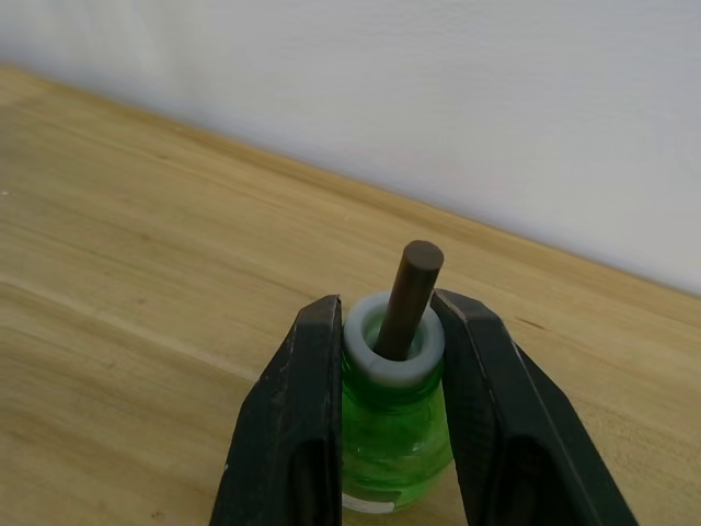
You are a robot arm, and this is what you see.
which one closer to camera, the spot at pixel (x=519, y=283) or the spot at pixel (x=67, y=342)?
spot at pixel (x=67, y=342)
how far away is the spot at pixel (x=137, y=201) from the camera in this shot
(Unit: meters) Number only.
0.21
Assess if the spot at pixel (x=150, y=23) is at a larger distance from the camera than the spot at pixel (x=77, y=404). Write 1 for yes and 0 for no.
1
